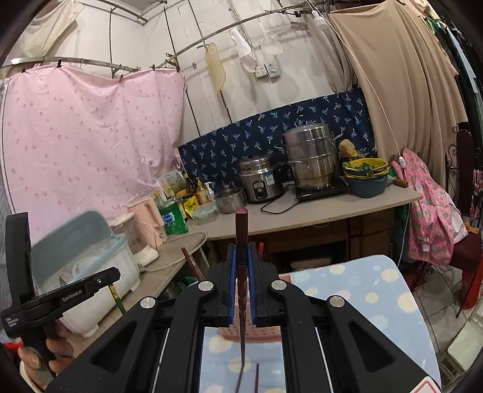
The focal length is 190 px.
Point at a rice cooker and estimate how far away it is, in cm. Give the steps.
Pixel: (261, 178)
Endpoints: (253, 157), (267, 201)
Apparent size = sqrt((267 - 253)^2 + (201 - 157)^2) = 46 px
Real size ≈ 26.3 cm
Depth = focal length * real size / apparent size = 190 * 26.3 / 46 = 108.6 cm
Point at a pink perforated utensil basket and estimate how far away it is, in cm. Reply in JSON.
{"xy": [251, 334], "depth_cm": 33.1}
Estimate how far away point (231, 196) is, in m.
1.080
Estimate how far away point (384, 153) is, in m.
0.896
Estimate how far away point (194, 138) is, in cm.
144.4
